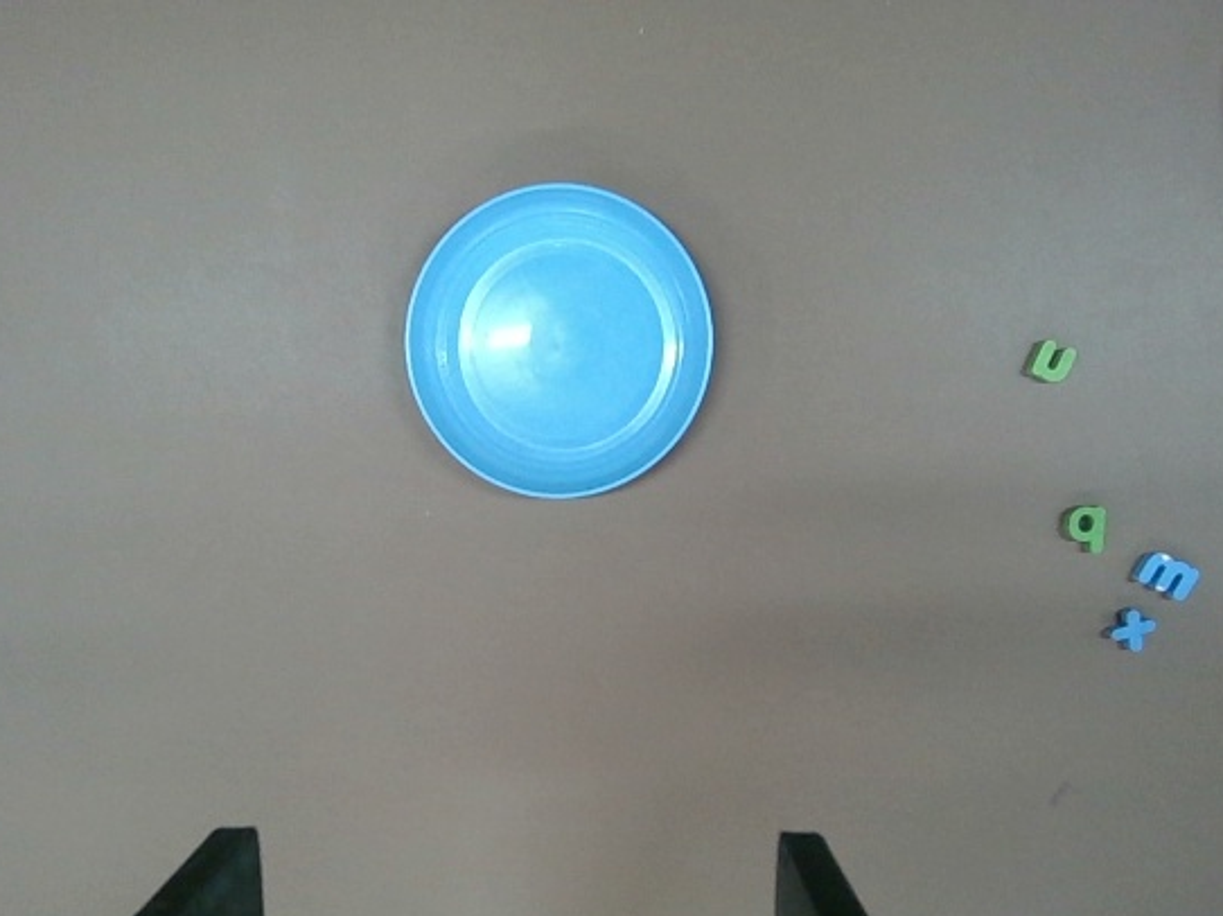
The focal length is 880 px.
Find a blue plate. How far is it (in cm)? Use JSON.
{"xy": [558, 316], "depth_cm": 58.2}
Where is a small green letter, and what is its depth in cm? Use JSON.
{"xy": [1086, 524], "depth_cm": 59.7}
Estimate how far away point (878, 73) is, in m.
0.552
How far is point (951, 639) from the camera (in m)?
0.615
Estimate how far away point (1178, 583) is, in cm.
59.6
